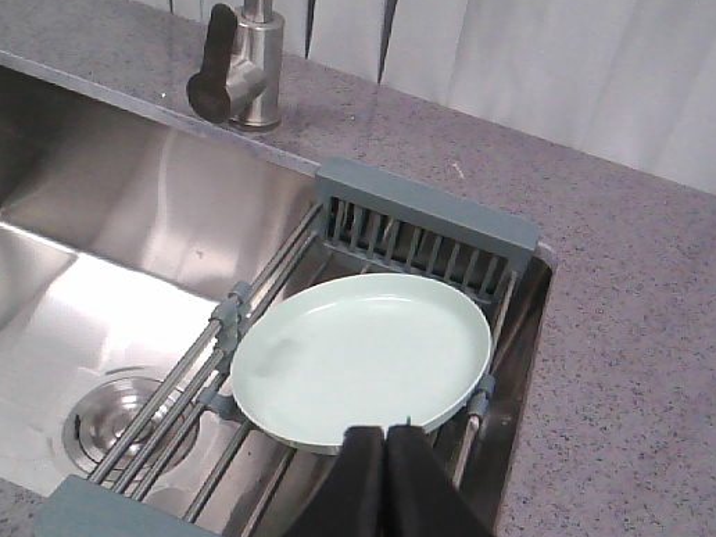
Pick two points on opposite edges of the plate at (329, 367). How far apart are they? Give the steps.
True size: about 17.7 cm
Opposite edges: (234, 391), (489, 329)
Size in the image = sqrt((489 - 234)^2 + (391 - 329)^2) = 262 px
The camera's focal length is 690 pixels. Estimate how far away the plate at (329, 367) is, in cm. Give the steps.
Depth = focal length * true size / size in the image = 690 * 17.7 / 262 = 46.6 cm
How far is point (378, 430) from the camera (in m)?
0.115
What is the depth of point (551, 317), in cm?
49.9
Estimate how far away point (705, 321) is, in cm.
52.6
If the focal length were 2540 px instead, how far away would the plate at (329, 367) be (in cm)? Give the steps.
Depth = focal length * true size / size in the image = 2540 * 17.7 / 262 = 171.6 cm
